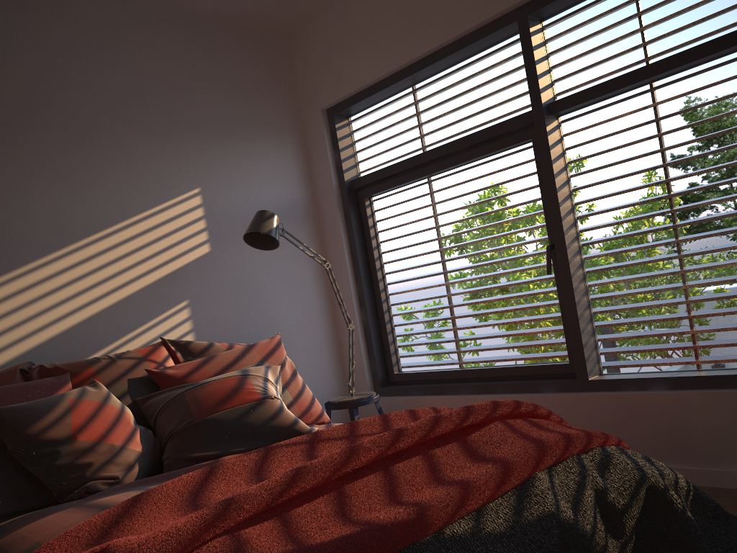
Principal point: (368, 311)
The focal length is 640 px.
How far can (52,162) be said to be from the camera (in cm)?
318

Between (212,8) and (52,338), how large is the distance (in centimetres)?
214

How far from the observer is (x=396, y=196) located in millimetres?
4064

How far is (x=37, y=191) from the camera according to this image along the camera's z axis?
3114 mm

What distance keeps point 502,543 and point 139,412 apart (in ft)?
6.04

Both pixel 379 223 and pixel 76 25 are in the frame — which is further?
pixel 379 223

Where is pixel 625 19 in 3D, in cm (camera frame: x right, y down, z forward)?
(118, -134, 293)

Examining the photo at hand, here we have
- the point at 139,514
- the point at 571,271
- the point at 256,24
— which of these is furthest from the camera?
the point at 256,24

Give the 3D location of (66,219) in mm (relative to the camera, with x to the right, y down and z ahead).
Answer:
(-1512, -459, 3192)

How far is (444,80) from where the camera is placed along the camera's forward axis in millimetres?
3684

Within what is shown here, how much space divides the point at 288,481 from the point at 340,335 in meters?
2.84

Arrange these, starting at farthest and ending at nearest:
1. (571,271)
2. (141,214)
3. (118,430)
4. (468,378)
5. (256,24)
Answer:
(256,24)
(468,378)
(141,214)
(571,271)
(118,430)

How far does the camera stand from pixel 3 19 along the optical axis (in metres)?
3.10

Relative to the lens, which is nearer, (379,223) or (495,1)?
(495,1)

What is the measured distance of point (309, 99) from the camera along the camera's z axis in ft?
14.0

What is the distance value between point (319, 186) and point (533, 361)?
1850 millimetres

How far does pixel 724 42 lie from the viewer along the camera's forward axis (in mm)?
2601

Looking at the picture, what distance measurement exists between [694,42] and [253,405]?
2.42m

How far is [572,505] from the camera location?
183 cm

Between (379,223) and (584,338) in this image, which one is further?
(379,223)

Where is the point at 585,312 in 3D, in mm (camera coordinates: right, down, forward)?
(1090, 6, 3202)

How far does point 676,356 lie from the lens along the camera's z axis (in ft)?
9.70

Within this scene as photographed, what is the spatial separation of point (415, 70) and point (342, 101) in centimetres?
63
